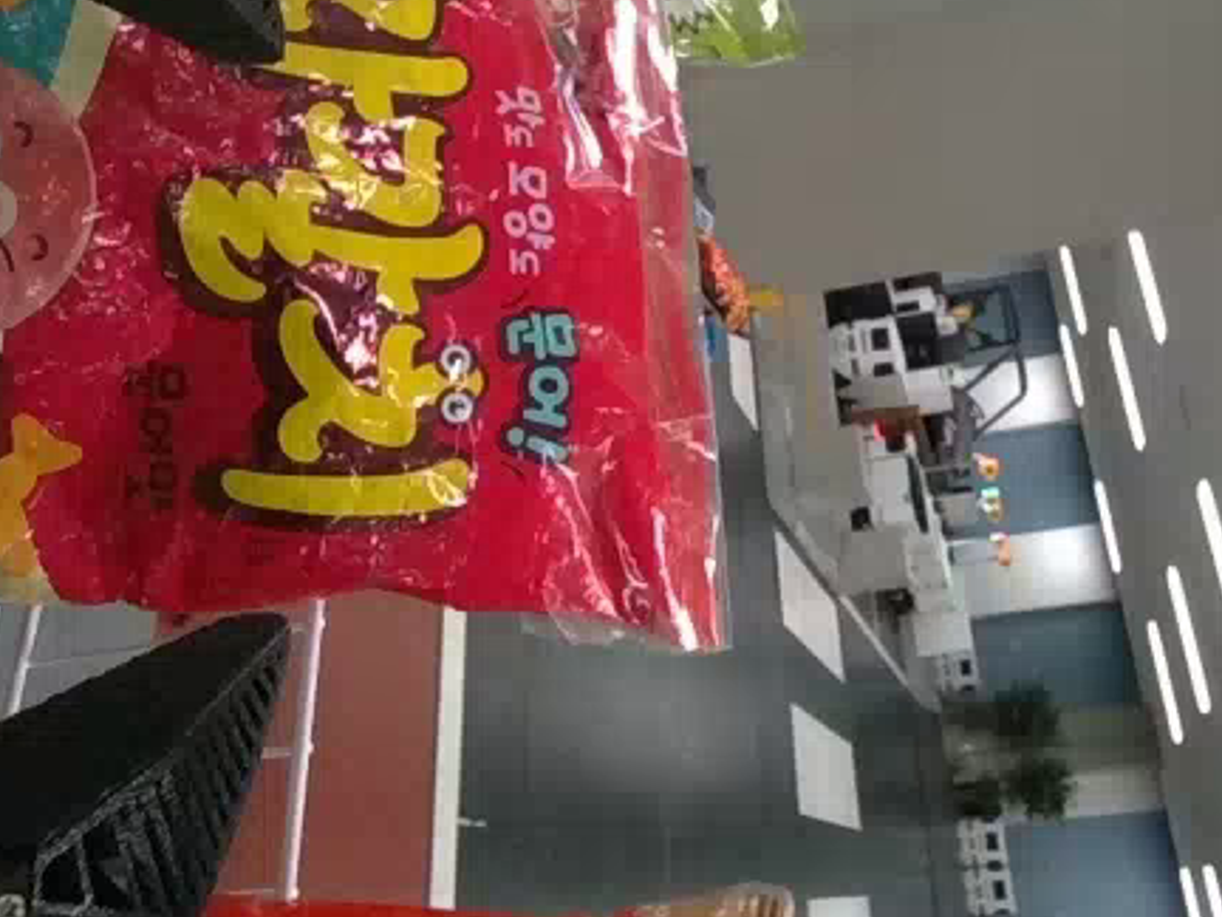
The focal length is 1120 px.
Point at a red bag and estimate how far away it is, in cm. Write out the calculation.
Location: (366, 338)
Opposite edges: (56, 298), (695, 280)
Span in pixels = sqrt((695 - 56)^2 + (298 - 280)^2) = 639 px
Actual span ≈ 12.6 cm
Distance from the camera = focal length * actual span / span in pixels = 1120 * 12.6 / 639 = 22.1 cm
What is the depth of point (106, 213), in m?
0.193
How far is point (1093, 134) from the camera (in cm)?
192.1
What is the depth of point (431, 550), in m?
0.207
